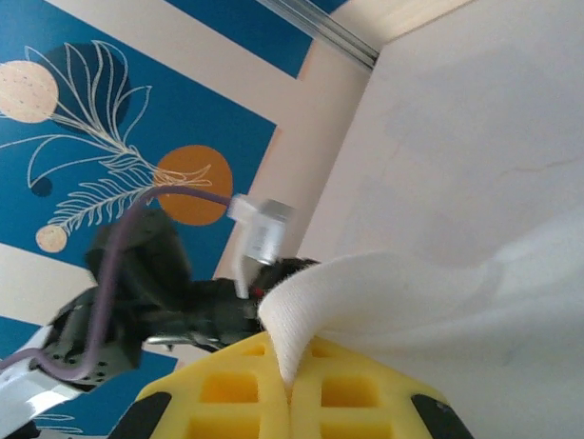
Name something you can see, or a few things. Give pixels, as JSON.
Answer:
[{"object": "t-shirt", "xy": [439, 304]}]

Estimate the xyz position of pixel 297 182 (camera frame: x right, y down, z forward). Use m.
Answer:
(0.011, -0.082, 0.823)

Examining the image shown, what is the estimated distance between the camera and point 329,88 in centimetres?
83.0

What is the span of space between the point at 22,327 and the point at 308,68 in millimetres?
752

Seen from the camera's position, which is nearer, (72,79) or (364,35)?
(72,79)

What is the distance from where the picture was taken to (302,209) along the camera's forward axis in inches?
32.84

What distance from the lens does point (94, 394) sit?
0.72 metres

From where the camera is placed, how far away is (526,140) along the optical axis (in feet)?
1.34

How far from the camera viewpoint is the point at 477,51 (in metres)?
0.53

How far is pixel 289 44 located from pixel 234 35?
0.12 m

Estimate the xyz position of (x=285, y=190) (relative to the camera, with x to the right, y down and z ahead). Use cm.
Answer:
(-1.4, -6.2, 81.7)

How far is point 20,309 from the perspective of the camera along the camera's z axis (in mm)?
654

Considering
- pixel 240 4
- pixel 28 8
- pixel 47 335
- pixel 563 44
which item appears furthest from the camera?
pixel 240 4

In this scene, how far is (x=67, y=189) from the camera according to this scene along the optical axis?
660 millimetres

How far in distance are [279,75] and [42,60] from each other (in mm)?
432

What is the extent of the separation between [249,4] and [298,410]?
32.68 inches

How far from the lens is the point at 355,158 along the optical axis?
718 mm

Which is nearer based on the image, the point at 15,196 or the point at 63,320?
the point at 63,320
